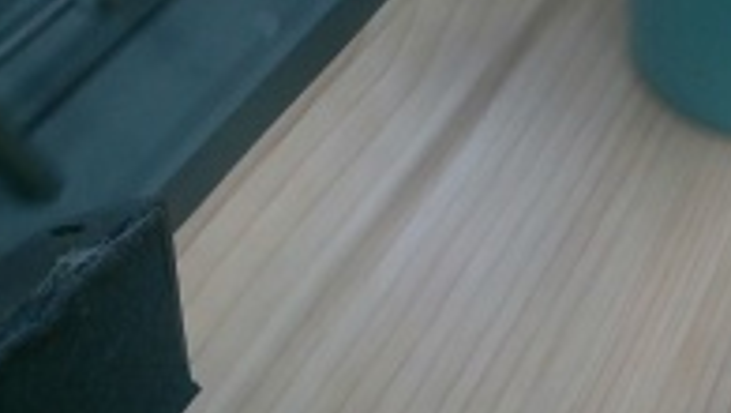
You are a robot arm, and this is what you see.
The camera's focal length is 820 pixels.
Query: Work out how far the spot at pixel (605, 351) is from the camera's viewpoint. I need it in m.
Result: About 0.151 m
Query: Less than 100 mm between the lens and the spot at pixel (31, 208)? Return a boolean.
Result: False
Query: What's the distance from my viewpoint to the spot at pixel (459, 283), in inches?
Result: About 6.5 in
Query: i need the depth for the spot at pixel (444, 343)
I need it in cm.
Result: About 15.8 cm
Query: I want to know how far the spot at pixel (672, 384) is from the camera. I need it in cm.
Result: About 14.5 cm
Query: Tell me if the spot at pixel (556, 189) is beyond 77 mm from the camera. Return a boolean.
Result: True
